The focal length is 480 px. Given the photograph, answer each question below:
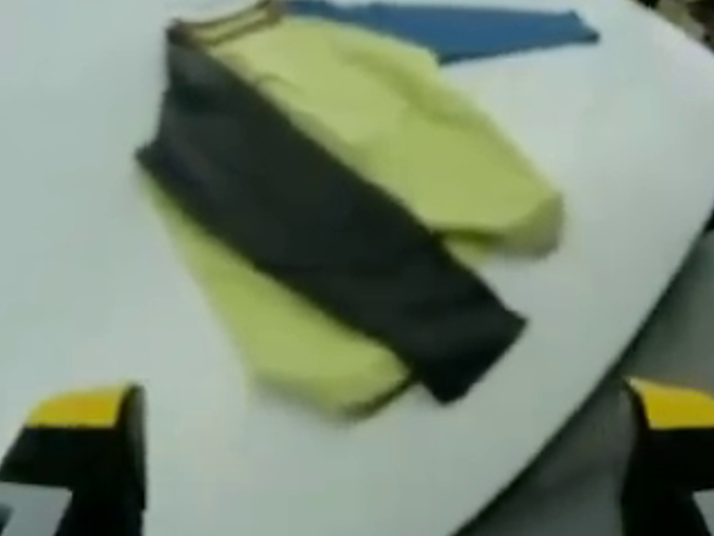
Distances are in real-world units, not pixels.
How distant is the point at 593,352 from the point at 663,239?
14.9 cm

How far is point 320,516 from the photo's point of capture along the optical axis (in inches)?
9.22

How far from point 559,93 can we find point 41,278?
1.724 ft

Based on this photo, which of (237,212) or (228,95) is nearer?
(237,212)

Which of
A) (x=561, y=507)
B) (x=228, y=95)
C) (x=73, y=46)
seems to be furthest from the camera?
(x=73, y=46)

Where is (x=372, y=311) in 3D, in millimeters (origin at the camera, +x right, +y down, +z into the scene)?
(9, 27, 291)

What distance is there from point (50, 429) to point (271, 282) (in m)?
0.224

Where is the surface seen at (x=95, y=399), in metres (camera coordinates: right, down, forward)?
(-0.057, 0.031, 0.092)

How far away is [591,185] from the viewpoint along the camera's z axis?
1.288 ft

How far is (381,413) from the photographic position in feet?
0.889

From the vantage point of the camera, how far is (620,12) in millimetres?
641

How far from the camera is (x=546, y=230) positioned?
0.337 metres

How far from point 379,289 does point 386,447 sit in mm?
99

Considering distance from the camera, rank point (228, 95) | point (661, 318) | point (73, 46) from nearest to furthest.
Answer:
point (661, 318) → point (228, 95) → point (73, 46)

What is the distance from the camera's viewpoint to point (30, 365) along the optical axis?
0.252 m

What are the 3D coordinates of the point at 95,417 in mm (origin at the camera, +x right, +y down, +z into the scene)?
(-54, 33, 86)

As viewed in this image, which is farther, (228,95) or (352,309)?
(228,95)

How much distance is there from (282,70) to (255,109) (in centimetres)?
5.8

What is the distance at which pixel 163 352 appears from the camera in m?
0.274

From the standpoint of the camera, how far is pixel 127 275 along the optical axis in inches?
11.77

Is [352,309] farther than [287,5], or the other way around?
[287,5]

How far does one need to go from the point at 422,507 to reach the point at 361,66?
0.391 meters

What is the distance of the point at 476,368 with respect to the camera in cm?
28.7
